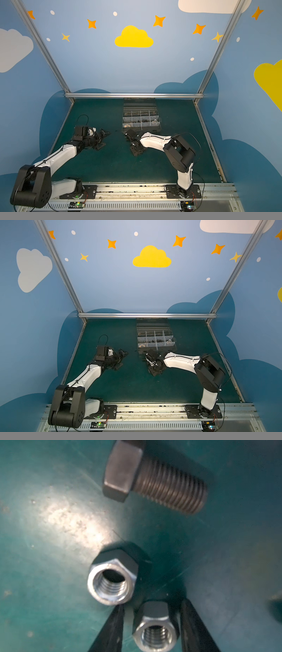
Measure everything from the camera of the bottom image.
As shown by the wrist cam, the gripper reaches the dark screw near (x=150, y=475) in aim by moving up.
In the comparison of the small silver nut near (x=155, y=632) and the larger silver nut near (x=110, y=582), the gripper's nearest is the small silver nut.
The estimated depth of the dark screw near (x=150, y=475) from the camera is 2.3 inches.
